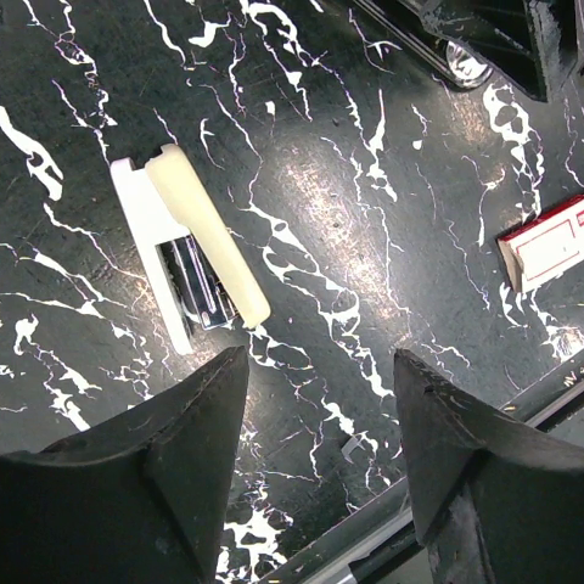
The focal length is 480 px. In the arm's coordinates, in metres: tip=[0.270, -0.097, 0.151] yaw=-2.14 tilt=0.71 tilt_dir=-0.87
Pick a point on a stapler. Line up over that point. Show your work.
Stapler: at (202, 280)
Going straight down, the gripper lands at: (262, 284)
Offset right in the image ≈ -0.035 m
Offset up in the image ≈ 0.007 m
Image right, in the arm's axes = (cos(yaw), sin(yaw)) = (cos(-2.14), sin(-2.14)) = (-0.539, -0.842)
Image up, in the arm's axes = (-sin(yaw), cos(yaw)) = (0.842, -0.539)
Move = offset right · image right + offset up · image up = -0.035 · (-0.539, -0.842) + 0.007 · (0.842, -0.539) = (0.025, 0.026) m
New position = tip + move = (0.270, -0.097) + (0.025, 0.026) = (0.295, -0.071) m
Length of the move = √(0.025² + 0.026²) = 0.036 m
Lined up before the move (within 0.02 m)? 0.036 ≥ 0.02, so no
